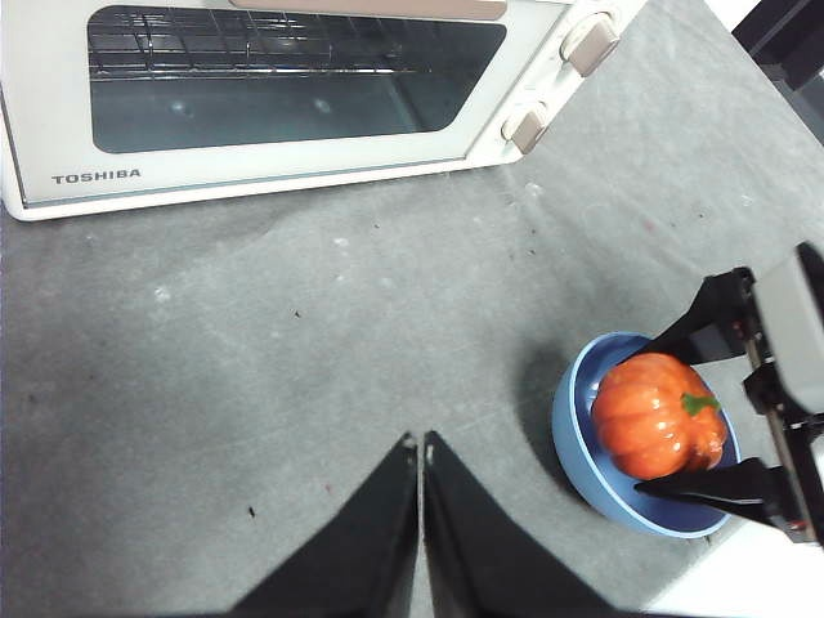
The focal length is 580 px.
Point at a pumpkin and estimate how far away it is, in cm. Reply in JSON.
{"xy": [655, 415], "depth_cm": 34.8}
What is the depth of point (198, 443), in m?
0.32
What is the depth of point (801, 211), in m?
0.73
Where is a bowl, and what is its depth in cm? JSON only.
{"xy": [581, 449], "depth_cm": 35.3}
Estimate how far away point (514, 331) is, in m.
0.45
